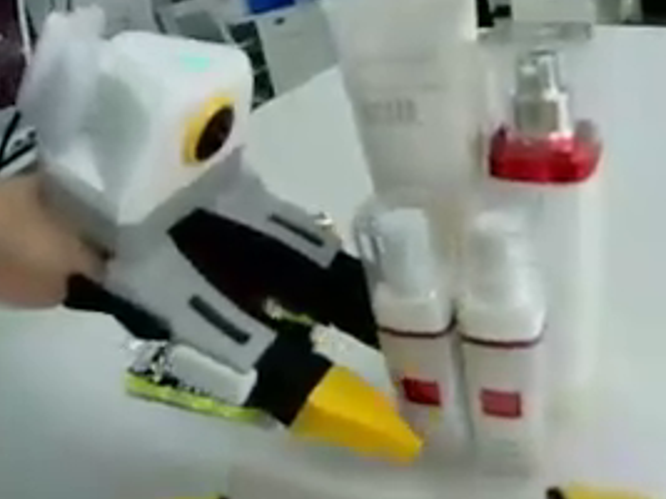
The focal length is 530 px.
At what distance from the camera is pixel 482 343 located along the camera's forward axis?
16.1cm

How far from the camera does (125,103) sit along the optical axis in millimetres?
151

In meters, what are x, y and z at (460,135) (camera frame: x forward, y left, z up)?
(0.180, -0.045, 0.041)

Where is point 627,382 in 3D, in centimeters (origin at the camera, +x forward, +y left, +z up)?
(21.7, -14.0, -6.4)

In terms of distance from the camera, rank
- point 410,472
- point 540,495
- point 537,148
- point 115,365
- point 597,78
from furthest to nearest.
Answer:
point 597,78 > point 115,365 > point 410,472 > point 540,495 > point 537,148

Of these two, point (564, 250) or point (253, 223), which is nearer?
point (564, 250)

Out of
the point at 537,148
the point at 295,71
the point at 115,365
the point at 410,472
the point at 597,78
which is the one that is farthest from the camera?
the point at 295,71

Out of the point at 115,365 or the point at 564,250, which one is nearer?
the point at 564,250

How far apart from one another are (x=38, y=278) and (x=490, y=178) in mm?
180

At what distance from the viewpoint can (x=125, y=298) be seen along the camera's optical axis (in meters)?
0.178

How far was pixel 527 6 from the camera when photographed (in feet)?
6.727

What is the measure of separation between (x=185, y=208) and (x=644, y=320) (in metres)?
0.237

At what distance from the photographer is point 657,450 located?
181mm

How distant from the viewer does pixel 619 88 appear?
56.3 centimetres

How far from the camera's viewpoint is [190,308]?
0.602 ft

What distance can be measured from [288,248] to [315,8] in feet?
9.336

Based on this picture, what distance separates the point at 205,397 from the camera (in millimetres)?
286

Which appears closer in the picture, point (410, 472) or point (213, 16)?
point (410, 472)

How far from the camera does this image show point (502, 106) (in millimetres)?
169

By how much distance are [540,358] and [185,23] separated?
12.259ft

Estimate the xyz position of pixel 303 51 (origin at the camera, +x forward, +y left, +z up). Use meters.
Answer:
(2.896, 0.192, 1.152)

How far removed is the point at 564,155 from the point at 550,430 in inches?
5.01

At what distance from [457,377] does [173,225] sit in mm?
119
